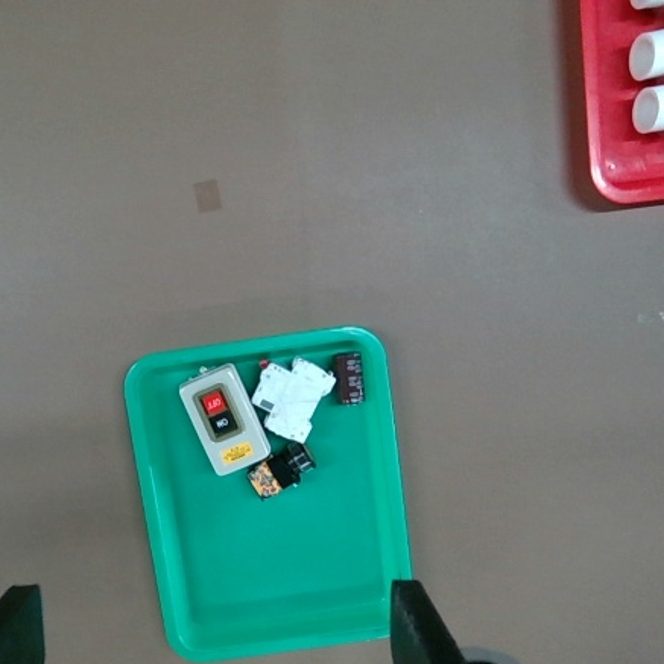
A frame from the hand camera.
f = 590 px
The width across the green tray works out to 26.7 cm.
